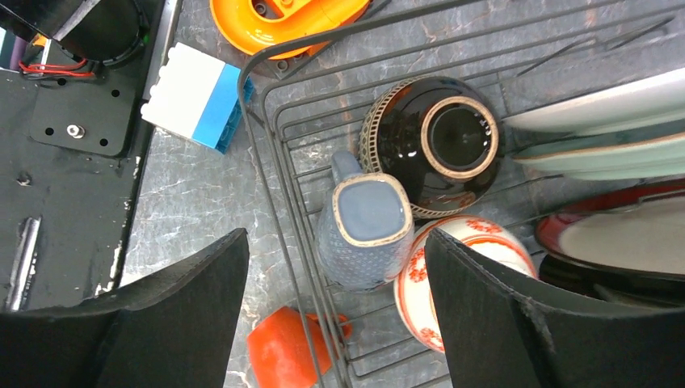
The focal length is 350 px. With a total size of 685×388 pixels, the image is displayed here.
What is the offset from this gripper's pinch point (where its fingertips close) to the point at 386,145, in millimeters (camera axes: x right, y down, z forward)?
(33, -50, 89)

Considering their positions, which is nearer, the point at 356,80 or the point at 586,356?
the point at 586,356

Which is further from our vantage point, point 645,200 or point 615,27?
point 615,27

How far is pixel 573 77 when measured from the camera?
329mm

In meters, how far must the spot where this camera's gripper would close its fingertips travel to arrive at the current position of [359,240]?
0.04

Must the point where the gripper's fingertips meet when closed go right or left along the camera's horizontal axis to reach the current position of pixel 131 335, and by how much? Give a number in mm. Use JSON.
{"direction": "left", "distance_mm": 38}

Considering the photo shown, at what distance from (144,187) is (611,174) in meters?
0.33

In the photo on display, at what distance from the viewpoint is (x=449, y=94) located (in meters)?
0.23

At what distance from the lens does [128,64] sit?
0.903ft

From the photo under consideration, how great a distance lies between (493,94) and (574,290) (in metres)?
0.18

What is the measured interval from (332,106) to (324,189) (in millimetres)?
72

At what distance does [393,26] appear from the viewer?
0.31 metres

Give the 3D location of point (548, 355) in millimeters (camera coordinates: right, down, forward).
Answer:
(37, 28, 61)

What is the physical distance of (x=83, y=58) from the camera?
0.26m

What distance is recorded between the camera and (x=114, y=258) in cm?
27.7

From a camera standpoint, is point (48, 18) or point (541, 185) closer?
point (48, 18)

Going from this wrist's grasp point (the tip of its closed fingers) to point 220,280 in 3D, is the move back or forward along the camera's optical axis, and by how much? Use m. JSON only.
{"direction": "back", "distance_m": 0.038}

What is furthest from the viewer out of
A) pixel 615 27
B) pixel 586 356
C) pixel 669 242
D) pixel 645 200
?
pixel 615 27

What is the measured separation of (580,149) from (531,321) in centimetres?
15.8

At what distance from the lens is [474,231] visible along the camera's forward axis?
25.1 cm

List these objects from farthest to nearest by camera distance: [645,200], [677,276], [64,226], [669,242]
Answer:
[645,200] → [64,226] → [669,242] → [677,276]

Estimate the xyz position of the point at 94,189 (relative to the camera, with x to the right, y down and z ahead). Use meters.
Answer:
(-0.197, -0.005, 0.277)

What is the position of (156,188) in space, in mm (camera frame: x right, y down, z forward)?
(-151, -5, 284)

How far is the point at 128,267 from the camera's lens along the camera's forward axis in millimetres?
279

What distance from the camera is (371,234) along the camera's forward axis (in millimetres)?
187

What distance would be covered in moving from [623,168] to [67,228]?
1.249ft

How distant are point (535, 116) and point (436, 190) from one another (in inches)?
2.88
